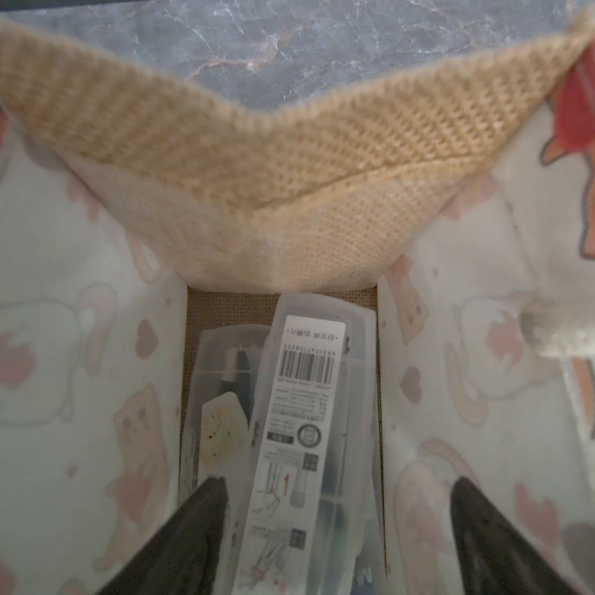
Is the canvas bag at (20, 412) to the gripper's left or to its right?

Left.

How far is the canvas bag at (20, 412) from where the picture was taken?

Approximately 8.1 centimetres.

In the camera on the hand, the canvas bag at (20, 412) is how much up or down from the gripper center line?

Up 2.9 centimetres.

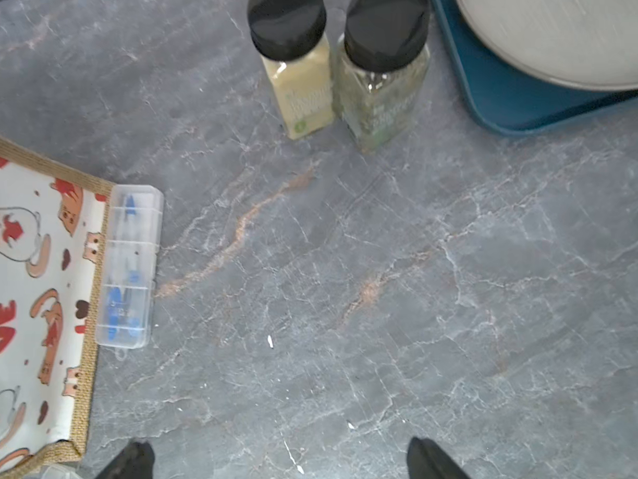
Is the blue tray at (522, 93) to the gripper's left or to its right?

Right.

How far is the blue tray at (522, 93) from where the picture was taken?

Approximately 25.3 centimetres.

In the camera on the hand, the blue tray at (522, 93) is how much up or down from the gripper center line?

Up 7.4 centimetres.

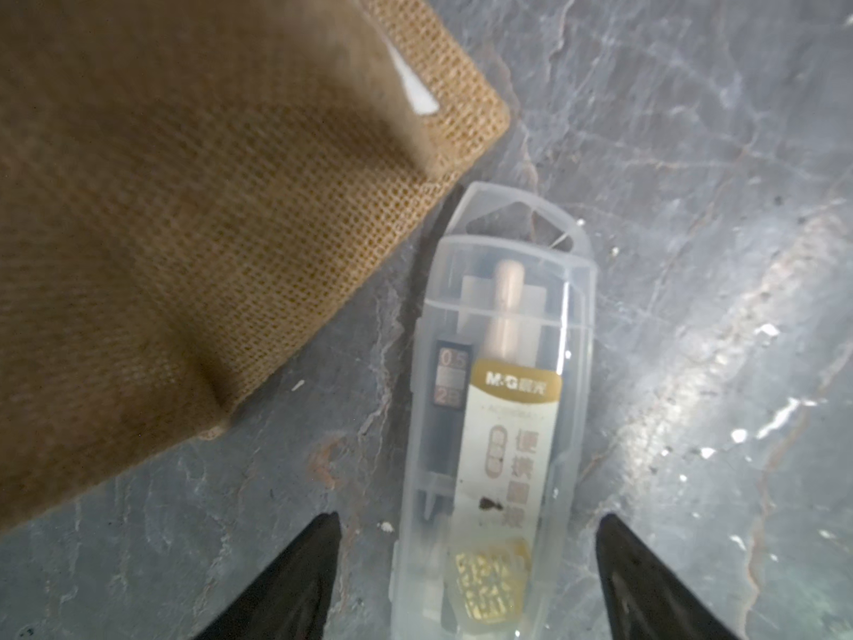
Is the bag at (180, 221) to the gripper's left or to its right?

Left.

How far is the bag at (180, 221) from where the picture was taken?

Approximately 7.4 centimetres.

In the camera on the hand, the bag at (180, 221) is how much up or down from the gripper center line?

Up 7.2 centimetres.

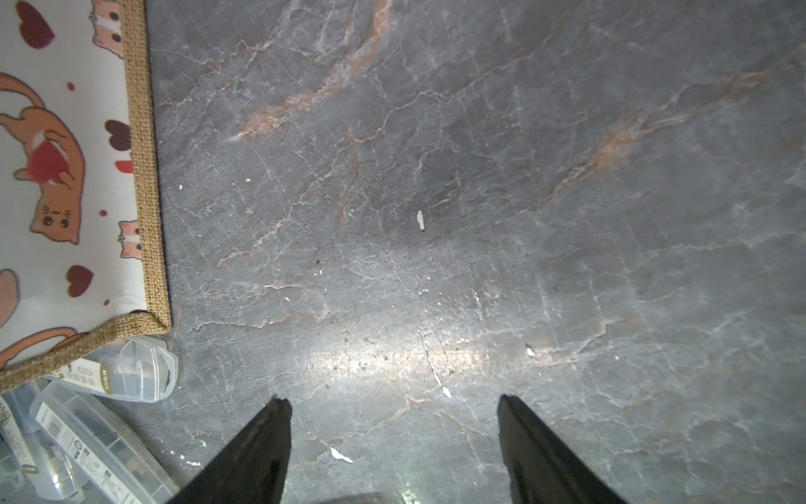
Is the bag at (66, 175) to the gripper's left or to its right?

Left.

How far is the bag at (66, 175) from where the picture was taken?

Approximately 13.7 centimetres.

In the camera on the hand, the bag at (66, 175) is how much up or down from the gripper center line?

Up 5.7 centimetres.

